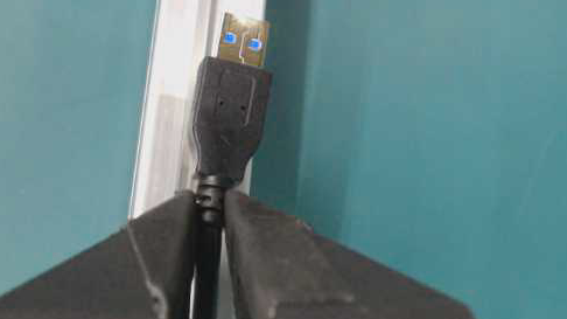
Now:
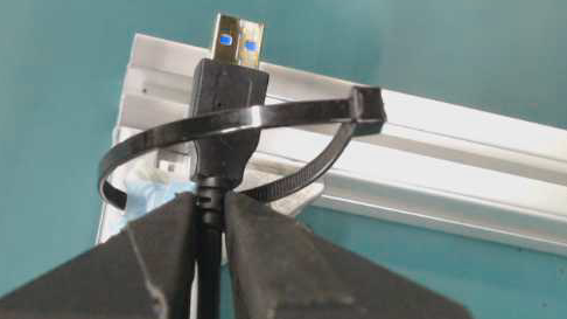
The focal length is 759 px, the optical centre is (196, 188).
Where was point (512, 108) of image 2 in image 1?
out of view
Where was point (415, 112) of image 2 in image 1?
out of view
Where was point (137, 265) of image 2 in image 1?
on the gripper
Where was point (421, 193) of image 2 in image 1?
out of view
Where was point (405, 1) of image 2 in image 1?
out of view
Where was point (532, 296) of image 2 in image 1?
out of view
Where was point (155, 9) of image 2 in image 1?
out of view
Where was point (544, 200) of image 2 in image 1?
out of view
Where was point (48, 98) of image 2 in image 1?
out of view
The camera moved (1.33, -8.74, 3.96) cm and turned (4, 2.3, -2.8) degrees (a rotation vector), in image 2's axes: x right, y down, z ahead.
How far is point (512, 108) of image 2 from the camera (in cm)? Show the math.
In image 1: out of view, so can't triangulate
Estimated depth ≈ 25.4 cm
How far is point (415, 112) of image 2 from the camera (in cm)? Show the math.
In image 1: out of view, so can't triangulate
Estimated depth ≈ 21.3 cm
